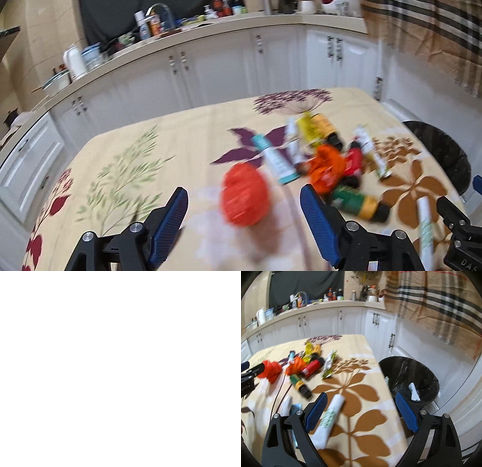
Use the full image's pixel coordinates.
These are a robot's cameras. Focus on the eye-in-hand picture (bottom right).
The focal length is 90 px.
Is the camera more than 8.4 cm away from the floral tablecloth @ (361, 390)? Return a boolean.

true

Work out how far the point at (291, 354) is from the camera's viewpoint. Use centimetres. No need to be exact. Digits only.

25

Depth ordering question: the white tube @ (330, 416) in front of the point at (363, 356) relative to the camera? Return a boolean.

true

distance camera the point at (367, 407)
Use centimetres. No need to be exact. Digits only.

15

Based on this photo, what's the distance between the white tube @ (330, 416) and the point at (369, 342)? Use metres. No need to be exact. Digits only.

1.09

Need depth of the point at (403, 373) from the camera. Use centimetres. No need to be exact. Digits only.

43

